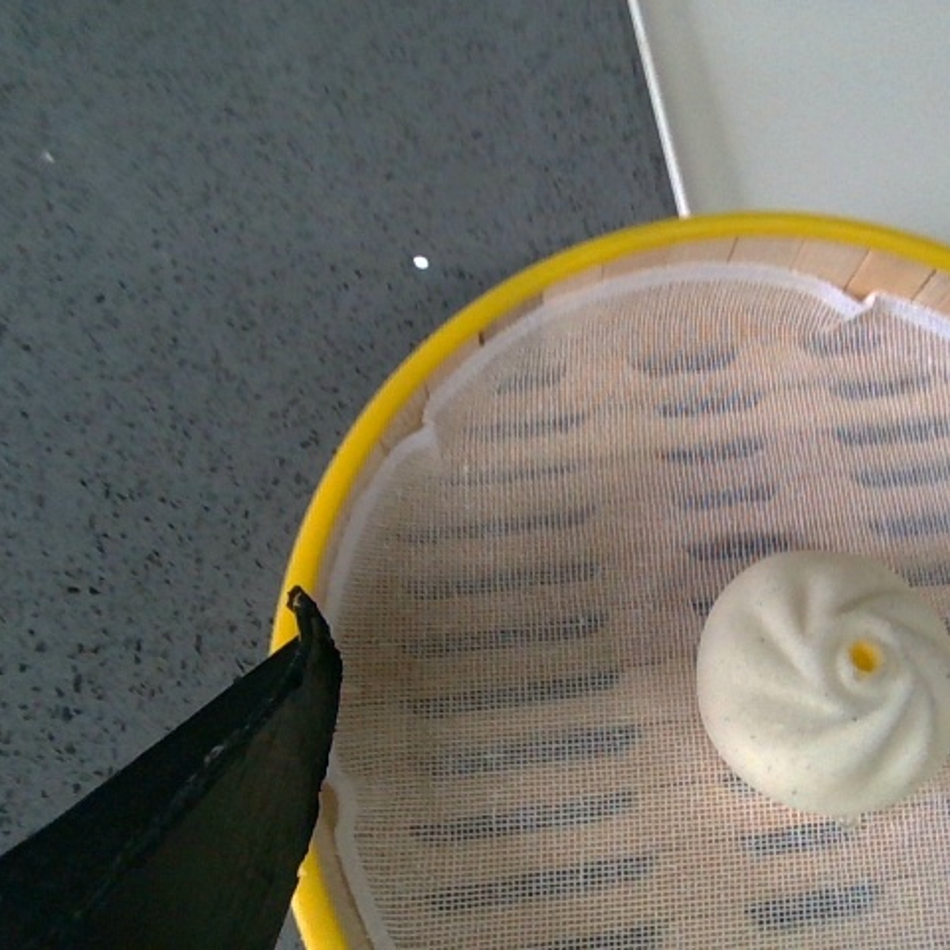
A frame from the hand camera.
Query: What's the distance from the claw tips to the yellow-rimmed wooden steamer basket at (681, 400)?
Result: The yellow-rimmed wooden steamer basket at (681, 400) is 0.119m away.
